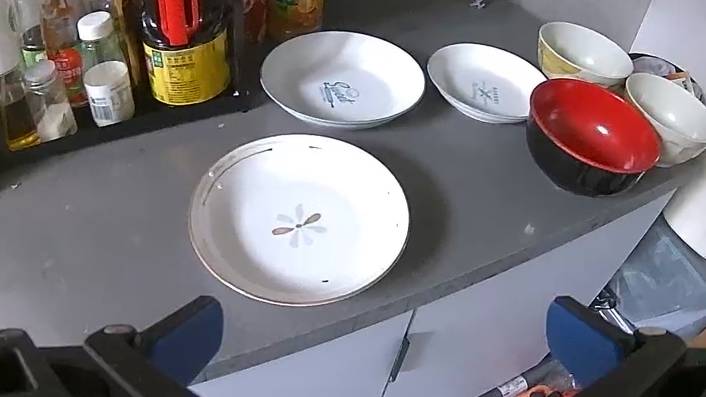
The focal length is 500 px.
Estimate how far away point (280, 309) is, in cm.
41.8
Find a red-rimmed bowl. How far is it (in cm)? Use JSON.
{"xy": [591, 141], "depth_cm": 60.1}
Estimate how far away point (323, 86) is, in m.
0.636
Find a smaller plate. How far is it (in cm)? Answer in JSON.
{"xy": [341, 80], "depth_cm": 64.7}
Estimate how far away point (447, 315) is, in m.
0.551
